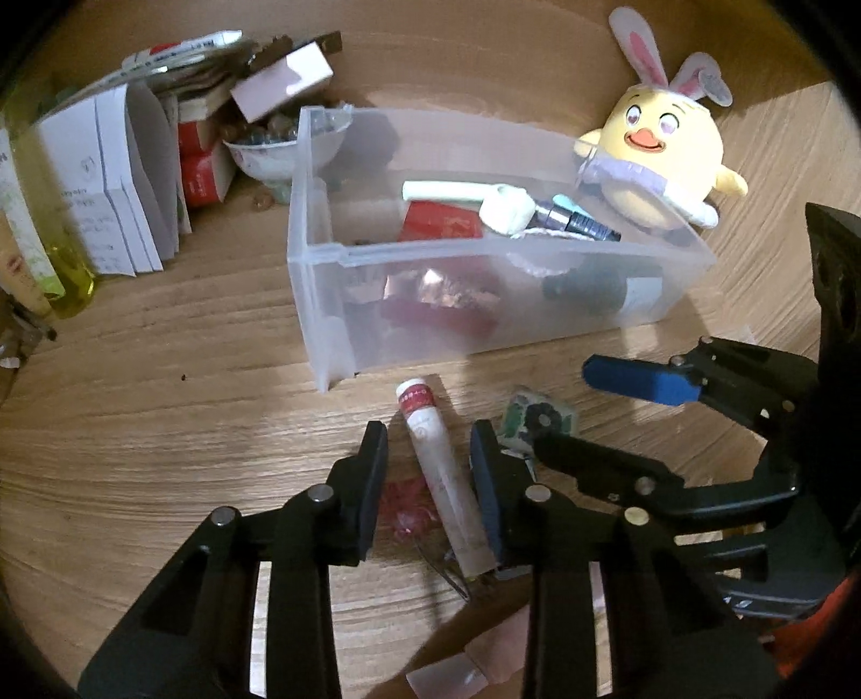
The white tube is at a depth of 12 cm.
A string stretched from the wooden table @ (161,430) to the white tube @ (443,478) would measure 13 cm.
